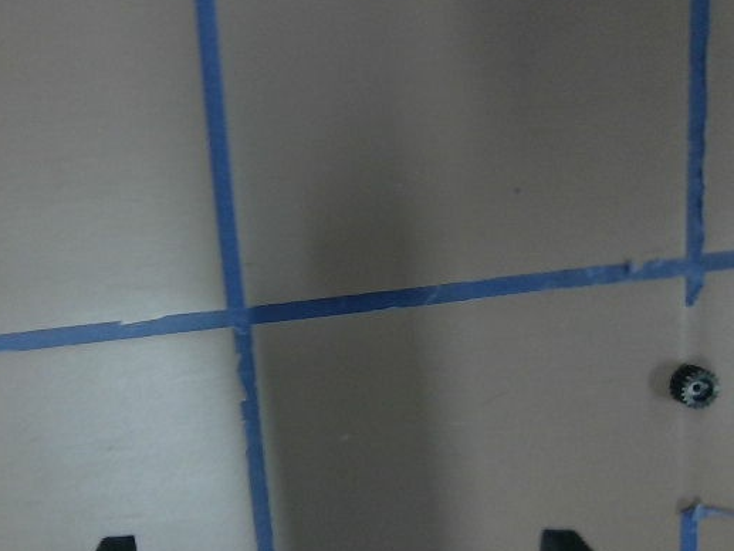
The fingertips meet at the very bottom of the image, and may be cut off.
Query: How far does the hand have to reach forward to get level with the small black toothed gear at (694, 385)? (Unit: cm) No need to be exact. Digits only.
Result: 20
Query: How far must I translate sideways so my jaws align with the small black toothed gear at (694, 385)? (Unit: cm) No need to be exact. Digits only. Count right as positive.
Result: +21
